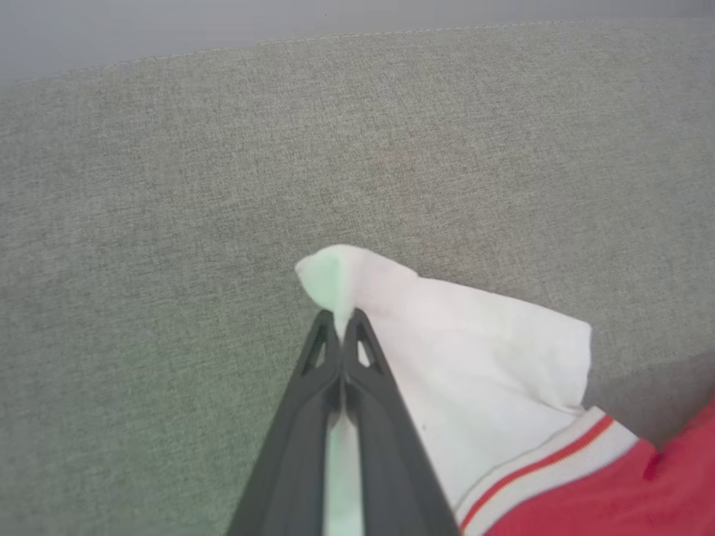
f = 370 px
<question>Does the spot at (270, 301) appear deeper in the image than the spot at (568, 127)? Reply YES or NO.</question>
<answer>NO</answer>
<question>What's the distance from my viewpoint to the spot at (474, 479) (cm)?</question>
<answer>14 centimeters.</answer>
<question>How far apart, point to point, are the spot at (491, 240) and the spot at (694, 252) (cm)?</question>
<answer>Roughly 12 centimeters in a straight line.</answer>
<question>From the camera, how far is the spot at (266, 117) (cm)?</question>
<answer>Its depth is about 17 centimeters.</answer>
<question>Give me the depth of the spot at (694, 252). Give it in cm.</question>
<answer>Roughly 20 centimeters.</answer>
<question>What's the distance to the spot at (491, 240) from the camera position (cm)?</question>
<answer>It's roughly 18 centimeters from the lens.</answer>
